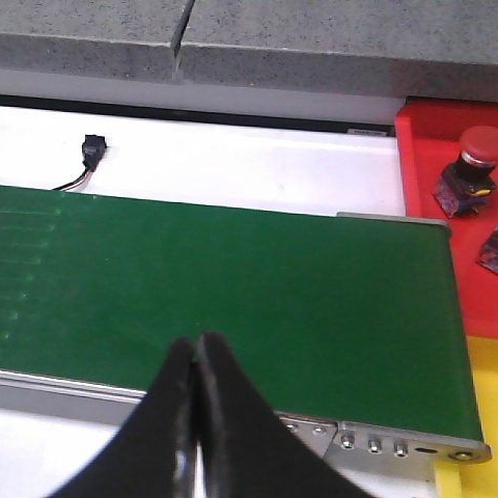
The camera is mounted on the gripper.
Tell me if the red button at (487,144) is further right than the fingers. yes
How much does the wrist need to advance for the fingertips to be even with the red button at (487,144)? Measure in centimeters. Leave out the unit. 29.9
